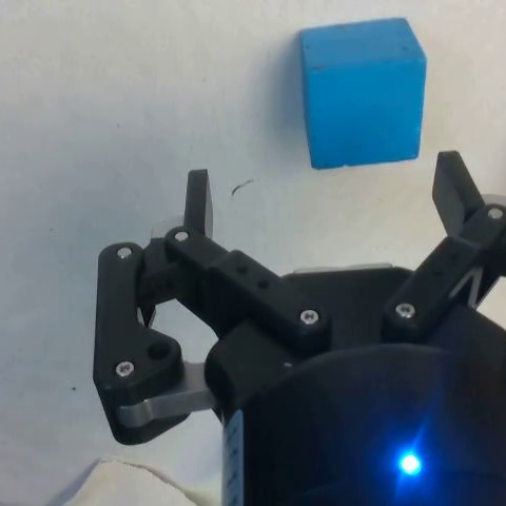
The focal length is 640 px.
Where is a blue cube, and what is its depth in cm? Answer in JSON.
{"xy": [363, 93], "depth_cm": 27.8}
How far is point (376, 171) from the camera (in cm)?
36.0
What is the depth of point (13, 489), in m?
0.56
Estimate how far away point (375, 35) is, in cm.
29.4
